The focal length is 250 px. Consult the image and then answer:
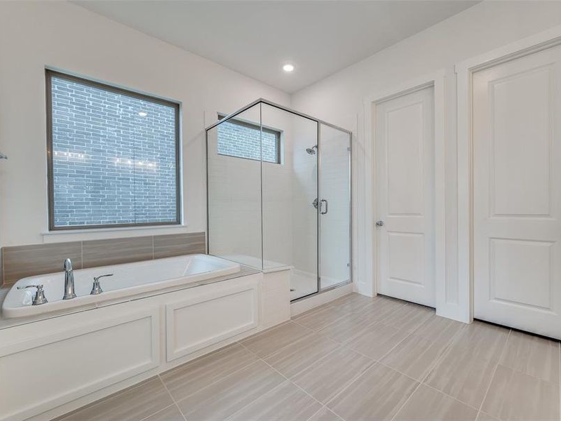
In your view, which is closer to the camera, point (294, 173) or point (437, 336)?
point (437, 336)

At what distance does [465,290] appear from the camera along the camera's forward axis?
2.15 metres

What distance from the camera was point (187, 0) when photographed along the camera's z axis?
2.12m

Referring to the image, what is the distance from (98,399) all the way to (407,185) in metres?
2.96

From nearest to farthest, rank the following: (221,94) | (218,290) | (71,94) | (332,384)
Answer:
(332,384) < (218,290) < (71,94) < (221,94)

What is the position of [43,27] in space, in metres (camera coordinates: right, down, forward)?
(-1.88, -1.46, 2.09)

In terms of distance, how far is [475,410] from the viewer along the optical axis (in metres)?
1.22

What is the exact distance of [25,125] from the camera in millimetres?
2028

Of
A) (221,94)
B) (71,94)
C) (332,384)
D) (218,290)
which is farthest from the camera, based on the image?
(221,94)

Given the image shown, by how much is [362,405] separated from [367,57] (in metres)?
3.29

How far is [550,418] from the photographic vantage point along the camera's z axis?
1140mm

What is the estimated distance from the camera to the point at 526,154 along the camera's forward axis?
1.90m

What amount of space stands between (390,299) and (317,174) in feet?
5.45

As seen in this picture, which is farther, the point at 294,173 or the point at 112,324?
the point at 294,173

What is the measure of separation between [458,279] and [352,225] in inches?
48.1

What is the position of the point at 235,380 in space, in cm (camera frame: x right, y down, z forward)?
(-26, 104, 154)

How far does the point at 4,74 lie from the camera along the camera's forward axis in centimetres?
194

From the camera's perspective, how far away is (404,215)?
2647 millimetres

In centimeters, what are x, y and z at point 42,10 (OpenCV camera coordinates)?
(-188, -159, 209)

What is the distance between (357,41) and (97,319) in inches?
128

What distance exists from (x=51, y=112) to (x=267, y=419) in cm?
277

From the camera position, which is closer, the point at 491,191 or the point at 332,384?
the point at 332,384

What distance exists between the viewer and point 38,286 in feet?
5.19
